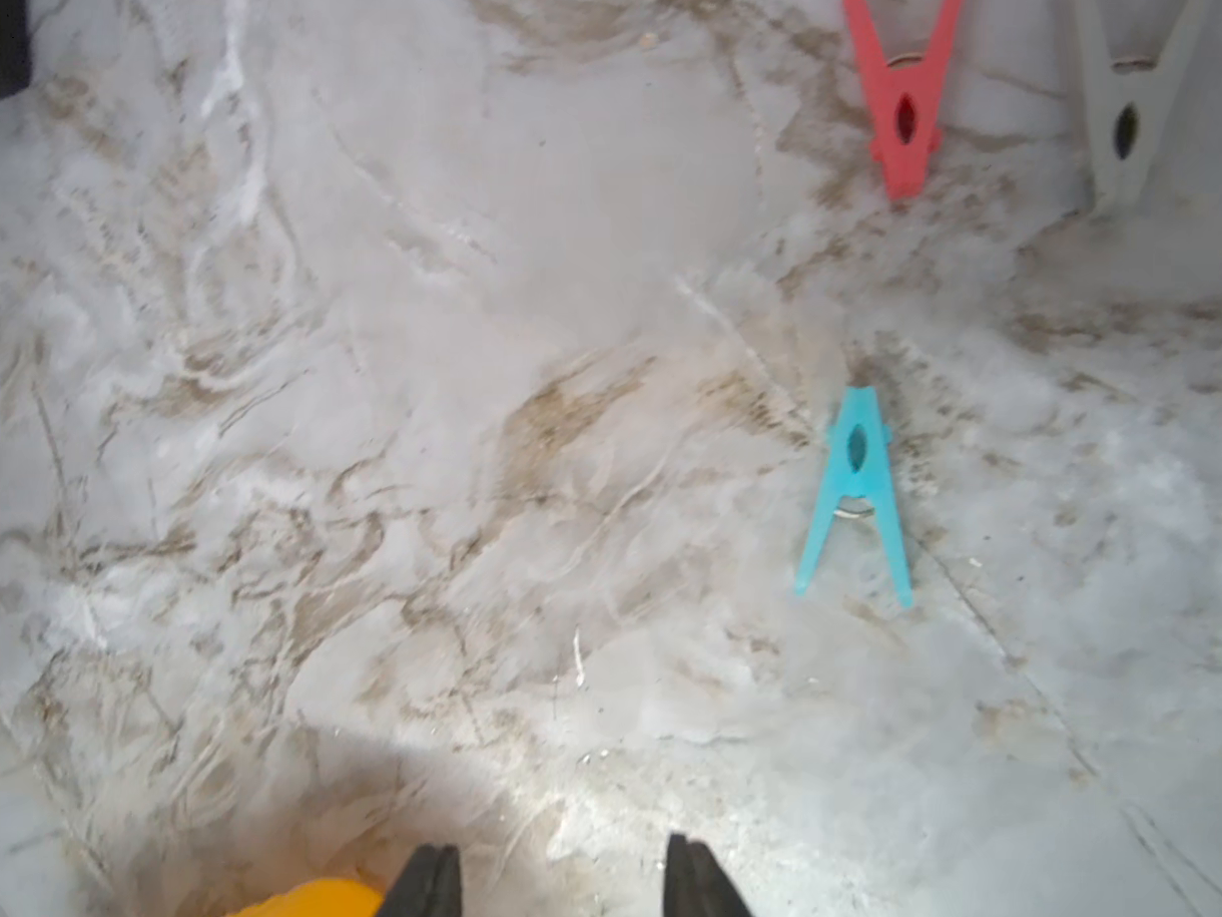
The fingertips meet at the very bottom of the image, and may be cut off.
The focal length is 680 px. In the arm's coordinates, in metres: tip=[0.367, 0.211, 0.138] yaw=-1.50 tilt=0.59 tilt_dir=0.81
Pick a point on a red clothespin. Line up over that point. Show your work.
Red clothespin: pixel (901, 86)
Going straight down, the gripper lands at: (732, 657)
Gap right in the image ≈ 0.042 m
Gap up in the image ≈ 0.143 m
Image right, in the arm's axes = (cos(yaw), sin(yaw)) = (cos(-1.50), sin(-1.50)) = (0.071, -0.997)
Image up, in the arm's axes = (-sin(yaw), cos(yaw)) = (0.997, 0.071)
Move = gap right * image right + gap up * image up = 0.042 * (0.071, -0.997) + 0.143 * (0.997, 0.071) = (0.146, -0.032) m
New position = tip + move = (0.367, 0.211) + (0.146, -0.032) = (0.513, 0.179) m
Distance to move = sqrt(0.146^2 + (-0.032)^2) = 0.149 m
Lined up before moving (within 0.02 m)? 0.149 >= 0.02, so no
